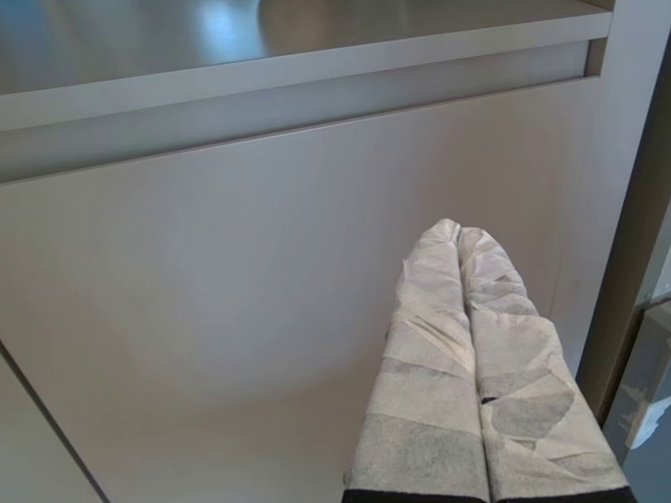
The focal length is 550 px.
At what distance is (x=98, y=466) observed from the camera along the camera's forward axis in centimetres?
44.1

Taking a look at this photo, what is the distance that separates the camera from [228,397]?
0.442 meters

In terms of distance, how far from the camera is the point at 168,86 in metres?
0.301

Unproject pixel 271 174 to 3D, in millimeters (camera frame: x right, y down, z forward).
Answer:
(-38, -47, 346)

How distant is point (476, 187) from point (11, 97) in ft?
0.925

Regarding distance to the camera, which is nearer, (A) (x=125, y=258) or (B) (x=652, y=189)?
(A) (x=125, y=258)

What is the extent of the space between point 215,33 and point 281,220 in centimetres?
11.8

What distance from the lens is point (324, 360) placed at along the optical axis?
17.80 inches

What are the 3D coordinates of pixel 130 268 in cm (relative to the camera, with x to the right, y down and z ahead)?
(-12.4, 1.1, 35.5)

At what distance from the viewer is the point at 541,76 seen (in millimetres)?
368

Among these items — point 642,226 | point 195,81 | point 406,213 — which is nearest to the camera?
point 195,81

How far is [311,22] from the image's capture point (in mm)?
357

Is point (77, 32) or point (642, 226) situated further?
point (642, 226)

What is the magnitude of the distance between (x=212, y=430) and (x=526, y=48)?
37.3 cm

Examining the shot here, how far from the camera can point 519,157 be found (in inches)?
15.56

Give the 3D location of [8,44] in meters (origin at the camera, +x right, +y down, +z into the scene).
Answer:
(-0.184, -0.118, 0.343)

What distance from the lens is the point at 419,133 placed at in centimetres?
36.0

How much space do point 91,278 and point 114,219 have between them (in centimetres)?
4.3

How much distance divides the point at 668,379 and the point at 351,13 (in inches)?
19.50

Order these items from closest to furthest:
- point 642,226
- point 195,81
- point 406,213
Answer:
point 195,81
point 406,213
point 642,226

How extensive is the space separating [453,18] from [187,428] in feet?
1.189

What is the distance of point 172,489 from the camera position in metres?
0.483

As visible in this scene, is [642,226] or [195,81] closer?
[195,81]
